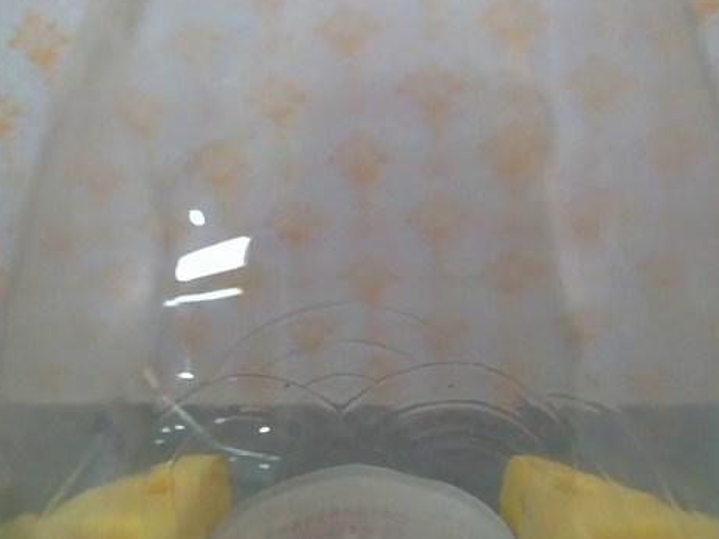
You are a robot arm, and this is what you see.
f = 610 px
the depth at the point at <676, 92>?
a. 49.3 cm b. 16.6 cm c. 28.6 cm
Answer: a.
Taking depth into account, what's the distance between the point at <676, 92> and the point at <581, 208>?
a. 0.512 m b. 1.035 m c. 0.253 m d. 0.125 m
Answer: d.
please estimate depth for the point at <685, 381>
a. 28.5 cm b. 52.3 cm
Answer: b.
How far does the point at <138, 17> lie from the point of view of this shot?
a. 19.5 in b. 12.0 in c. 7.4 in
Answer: a.
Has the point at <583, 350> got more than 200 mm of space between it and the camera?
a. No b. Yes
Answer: b.
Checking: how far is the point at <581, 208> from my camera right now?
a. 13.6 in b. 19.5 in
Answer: b.
